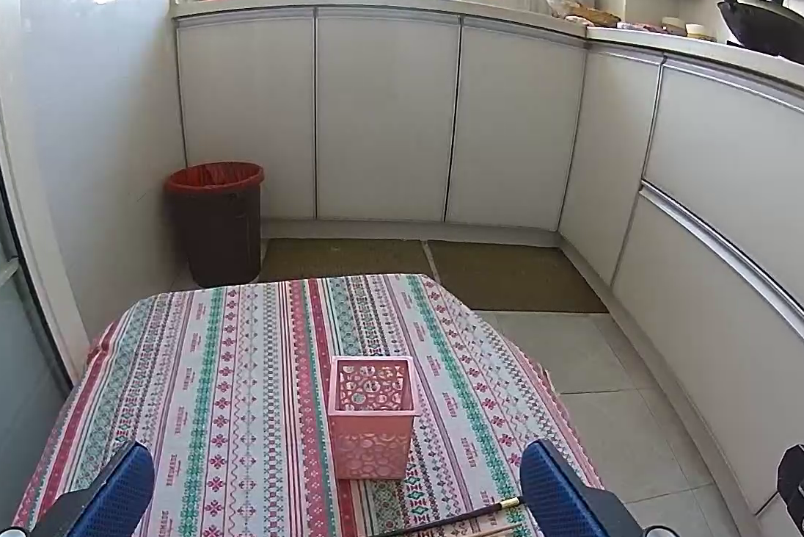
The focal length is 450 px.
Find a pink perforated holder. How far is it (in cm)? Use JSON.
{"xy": [371, 416], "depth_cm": 37.1}
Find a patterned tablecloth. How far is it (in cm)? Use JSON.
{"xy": [223, 429], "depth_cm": 48.0}
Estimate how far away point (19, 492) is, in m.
0.413
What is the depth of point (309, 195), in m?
1.349
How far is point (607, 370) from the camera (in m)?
0.942
